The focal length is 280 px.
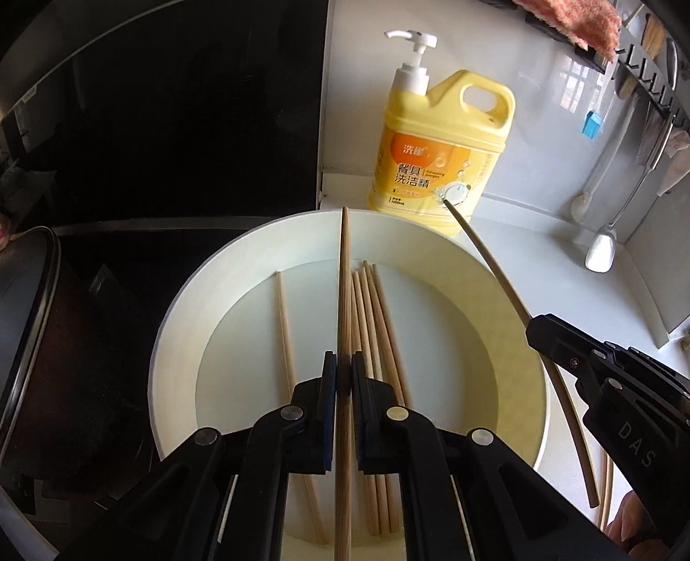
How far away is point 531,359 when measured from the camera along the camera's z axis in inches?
7.09

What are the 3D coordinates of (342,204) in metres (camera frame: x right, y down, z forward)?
(-0.003, -0.108, 0.381)

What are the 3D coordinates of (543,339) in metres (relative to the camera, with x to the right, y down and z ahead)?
(0.103, 0.029, 0.113)

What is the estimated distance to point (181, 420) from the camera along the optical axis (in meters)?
0.150

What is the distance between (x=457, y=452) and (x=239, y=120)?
30.6 cm

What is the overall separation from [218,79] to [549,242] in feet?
1.809

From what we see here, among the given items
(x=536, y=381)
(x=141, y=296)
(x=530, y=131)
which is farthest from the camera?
(x=530, y=131)

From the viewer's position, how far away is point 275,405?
18.8cm

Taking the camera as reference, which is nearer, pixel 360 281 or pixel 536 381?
pixel 536 381

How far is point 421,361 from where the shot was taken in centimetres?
22.4

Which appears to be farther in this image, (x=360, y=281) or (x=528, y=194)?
(x=528, y=194)

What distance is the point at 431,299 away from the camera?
10.42 inches

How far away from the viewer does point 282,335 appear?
22.5cm

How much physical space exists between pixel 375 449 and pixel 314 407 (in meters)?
0.025

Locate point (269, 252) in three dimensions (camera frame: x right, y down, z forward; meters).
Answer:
(-0.068, -0.026, 0.242)

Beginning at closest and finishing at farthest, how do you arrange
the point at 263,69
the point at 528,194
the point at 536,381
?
the point at 536,381 < the point at 263,69 < the point at 528,194

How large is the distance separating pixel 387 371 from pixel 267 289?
0.131m

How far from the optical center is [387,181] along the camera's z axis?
288 mm

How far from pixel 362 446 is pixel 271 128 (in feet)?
0.913

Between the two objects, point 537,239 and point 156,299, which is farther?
point 537,239

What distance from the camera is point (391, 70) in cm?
25.5

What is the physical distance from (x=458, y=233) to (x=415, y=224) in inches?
6.21

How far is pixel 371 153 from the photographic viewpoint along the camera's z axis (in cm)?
35.1
